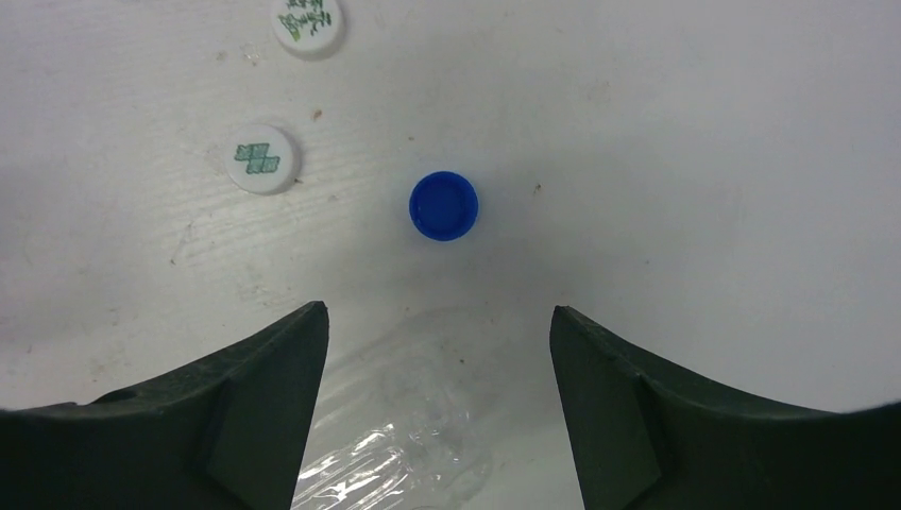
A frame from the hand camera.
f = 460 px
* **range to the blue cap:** 20.6 cm
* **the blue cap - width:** 3.1 cm
